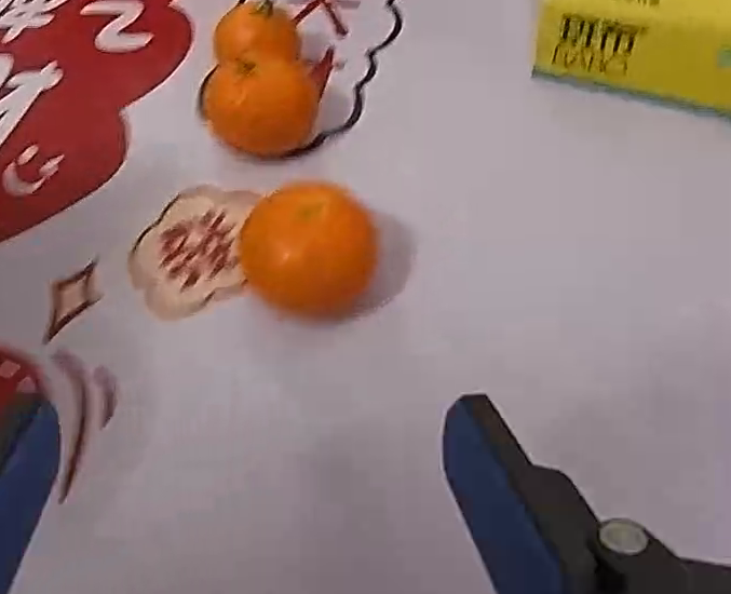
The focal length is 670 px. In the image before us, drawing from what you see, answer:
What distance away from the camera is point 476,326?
224 mm

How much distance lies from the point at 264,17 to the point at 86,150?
0.098 m

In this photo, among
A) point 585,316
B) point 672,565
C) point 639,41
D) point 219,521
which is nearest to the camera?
point 672,565

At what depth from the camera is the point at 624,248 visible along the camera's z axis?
0.795 feet

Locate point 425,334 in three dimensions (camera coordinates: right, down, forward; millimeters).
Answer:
(21, 13, 222)

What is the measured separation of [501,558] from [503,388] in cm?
12.1

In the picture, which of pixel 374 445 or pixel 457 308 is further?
pixel 457 308

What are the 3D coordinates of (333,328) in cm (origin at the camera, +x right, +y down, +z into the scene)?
(-1.1, 1.1, 22.2)

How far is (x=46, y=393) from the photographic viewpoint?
20.3cm

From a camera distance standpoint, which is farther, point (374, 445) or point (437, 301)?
point (437, 301)

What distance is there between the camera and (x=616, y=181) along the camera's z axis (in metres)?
0.261

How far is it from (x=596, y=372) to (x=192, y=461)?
0.135 m

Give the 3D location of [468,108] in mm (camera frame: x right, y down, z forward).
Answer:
(47, -81, 281)

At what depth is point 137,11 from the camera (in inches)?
12.72

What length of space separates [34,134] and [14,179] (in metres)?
0.029

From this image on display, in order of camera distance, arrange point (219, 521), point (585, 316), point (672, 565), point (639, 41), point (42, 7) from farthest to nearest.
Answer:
point (42, 7) → point (639, 41) → point (585, 316) → point (219, 521) → point (672, 565)

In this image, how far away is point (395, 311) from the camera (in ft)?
0.742

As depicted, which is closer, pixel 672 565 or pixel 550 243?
pixel 672 565

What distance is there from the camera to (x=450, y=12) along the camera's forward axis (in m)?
0.321

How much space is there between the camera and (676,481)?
195 mm

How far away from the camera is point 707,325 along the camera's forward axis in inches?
8.86

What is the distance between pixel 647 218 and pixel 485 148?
0.074 meters

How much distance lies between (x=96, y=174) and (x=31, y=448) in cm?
18.7
